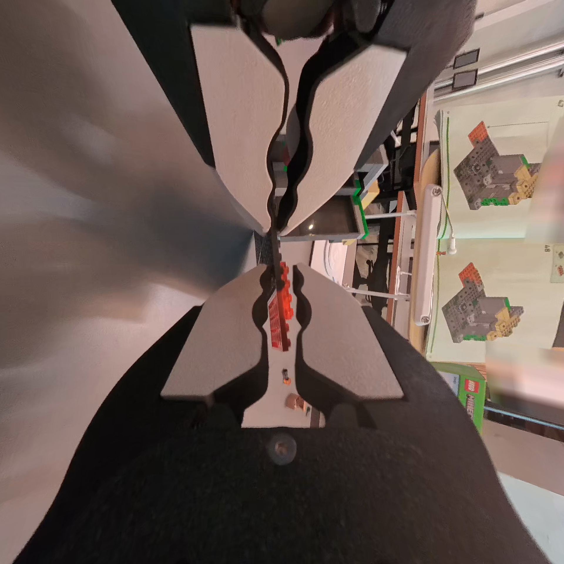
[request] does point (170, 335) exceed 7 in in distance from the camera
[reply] No
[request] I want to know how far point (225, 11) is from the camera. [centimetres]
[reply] 6.0 cm
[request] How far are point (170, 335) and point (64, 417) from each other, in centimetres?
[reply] 12.3 cm
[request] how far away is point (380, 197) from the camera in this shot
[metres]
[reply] 1.950 m
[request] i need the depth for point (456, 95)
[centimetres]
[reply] 398.5 cm
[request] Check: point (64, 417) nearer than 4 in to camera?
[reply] No
